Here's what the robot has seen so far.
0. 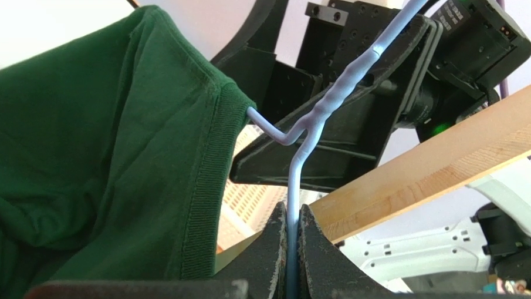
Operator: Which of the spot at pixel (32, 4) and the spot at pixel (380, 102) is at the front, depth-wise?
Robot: spot at pixel (380, 102)
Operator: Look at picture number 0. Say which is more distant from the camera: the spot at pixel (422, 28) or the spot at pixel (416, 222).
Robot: spot at pixel (416, 222)
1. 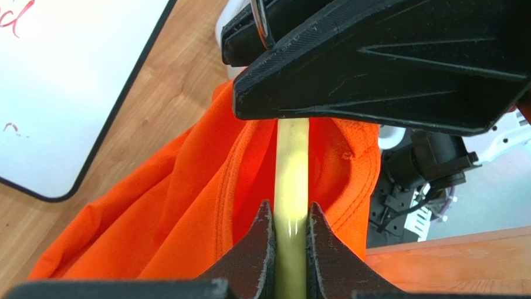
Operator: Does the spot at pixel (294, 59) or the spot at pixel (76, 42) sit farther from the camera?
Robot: spot at pixel (76, 42)
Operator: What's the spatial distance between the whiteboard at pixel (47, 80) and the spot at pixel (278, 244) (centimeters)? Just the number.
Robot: 32.8
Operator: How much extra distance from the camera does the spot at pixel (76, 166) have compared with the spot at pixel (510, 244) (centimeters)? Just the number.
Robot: 24.9
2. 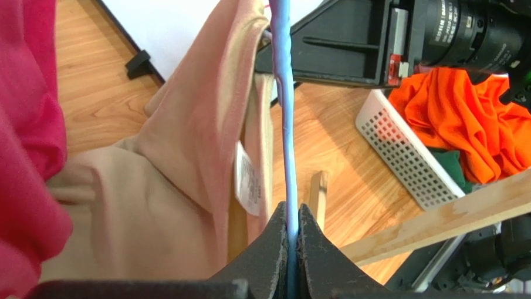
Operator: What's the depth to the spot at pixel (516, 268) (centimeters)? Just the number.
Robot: 47.6
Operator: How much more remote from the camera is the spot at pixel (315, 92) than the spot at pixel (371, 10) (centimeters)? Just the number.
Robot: 36.8
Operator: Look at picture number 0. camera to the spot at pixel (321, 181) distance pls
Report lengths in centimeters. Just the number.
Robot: 21.2
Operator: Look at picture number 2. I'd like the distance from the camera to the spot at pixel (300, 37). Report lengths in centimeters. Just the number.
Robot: 24.3
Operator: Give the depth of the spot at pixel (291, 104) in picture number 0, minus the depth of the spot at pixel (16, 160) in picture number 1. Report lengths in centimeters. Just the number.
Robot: -11.0
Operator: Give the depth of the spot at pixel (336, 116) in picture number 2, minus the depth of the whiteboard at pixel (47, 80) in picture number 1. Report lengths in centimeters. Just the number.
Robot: 24.9
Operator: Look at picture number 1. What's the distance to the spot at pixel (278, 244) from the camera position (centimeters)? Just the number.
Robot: 11.7
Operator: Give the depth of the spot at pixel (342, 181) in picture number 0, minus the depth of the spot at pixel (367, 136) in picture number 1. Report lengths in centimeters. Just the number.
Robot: 7.4
